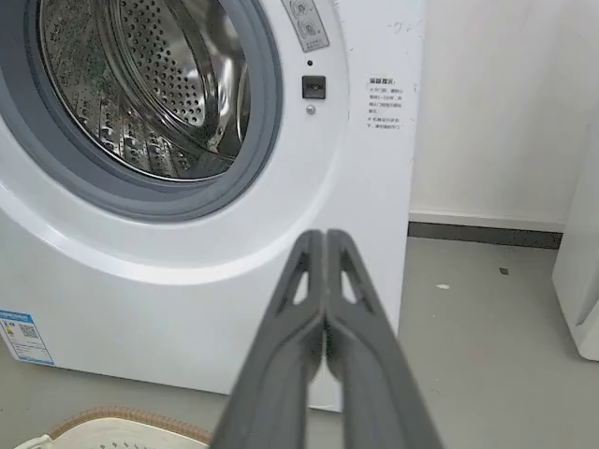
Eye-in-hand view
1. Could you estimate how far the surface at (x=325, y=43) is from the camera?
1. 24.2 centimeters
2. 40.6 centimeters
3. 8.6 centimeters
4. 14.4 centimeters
2
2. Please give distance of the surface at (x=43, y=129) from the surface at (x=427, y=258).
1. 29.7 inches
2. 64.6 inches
1
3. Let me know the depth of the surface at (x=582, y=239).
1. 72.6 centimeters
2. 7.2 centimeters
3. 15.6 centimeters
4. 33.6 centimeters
1
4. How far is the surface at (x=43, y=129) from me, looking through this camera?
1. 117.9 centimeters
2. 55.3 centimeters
2
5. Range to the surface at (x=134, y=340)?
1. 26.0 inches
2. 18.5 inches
1
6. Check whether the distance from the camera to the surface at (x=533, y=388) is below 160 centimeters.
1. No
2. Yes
2
